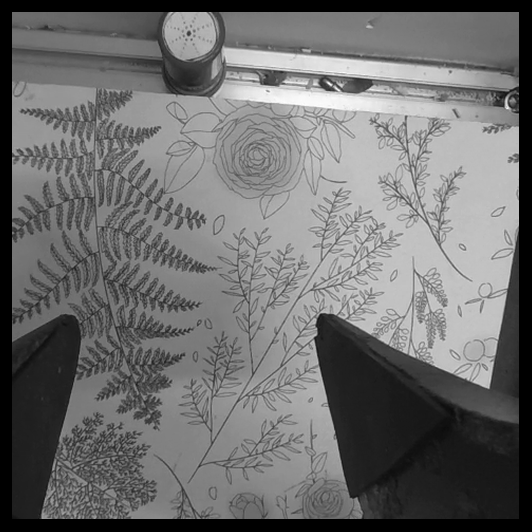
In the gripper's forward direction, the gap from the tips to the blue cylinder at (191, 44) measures 10.4 cm.
